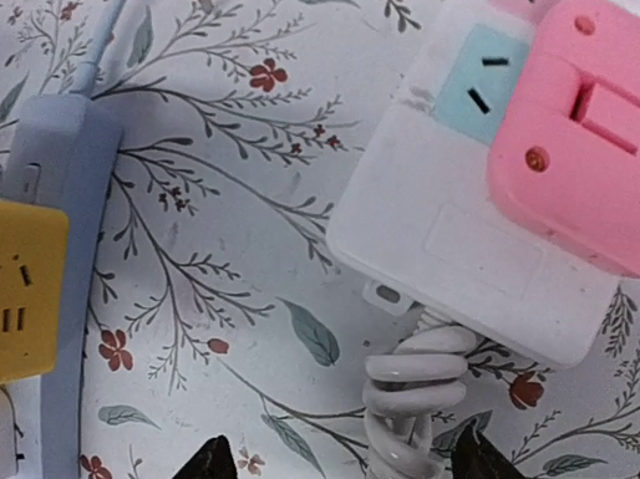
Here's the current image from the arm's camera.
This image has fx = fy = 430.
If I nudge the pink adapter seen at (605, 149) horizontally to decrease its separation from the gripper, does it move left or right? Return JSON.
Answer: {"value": "left"}
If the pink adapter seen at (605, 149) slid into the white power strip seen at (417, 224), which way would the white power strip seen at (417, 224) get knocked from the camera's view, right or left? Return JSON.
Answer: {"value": "left"}
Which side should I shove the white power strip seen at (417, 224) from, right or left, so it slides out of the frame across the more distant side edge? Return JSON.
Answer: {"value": "right"}
